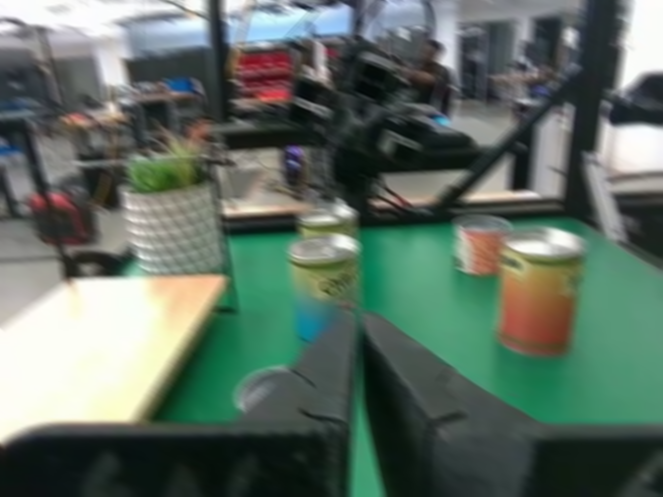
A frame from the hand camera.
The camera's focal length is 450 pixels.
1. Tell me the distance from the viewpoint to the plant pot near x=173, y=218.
It's about 58.6 cm away.
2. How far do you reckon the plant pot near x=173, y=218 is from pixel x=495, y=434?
The distance is about 59.1 cm.
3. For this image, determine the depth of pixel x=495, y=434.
Pixel x=495, y=434 sits about 4.2 cm away.
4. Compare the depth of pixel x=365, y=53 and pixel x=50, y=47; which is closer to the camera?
That's pixel x=365, y=53.
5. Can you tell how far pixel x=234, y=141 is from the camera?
It's about 119.5 cm away.
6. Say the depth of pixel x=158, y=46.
Maybe 440.4 cm.
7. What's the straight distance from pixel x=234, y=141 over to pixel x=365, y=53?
Estimated: 67.4 cm.
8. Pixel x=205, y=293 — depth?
Around 47.2 cm.
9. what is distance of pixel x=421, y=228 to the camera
76.7 cm from the camera.
